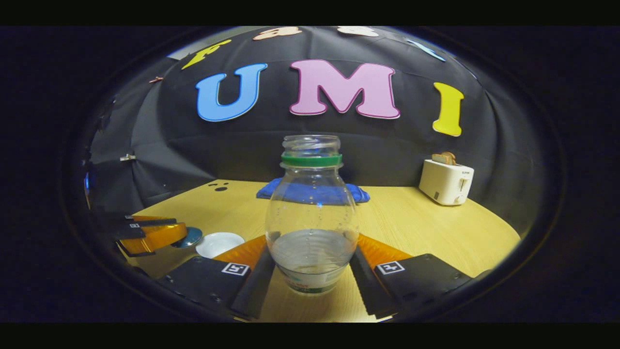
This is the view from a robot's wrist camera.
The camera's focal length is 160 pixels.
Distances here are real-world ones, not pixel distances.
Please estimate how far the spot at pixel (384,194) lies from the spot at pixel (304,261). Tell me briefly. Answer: About 54.7 centimeters, straight-line.
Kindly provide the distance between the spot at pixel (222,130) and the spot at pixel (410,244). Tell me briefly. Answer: They're about 83.4 centimeters apart.
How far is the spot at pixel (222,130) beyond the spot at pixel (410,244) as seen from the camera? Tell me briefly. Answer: About 36.3 centimeters further away.
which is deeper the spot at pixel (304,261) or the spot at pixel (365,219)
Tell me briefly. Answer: The spot at pixel (365,219), by depth.
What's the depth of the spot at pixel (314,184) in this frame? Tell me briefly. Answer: The camera is 9.0 centimeters from the spot at pixel (314,184).
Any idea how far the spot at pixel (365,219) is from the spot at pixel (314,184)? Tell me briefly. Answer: About 33.1 centimeters, straight-line.
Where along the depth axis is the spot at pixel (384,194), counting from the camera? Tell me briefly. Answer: I'd say 55.1 centimeters.
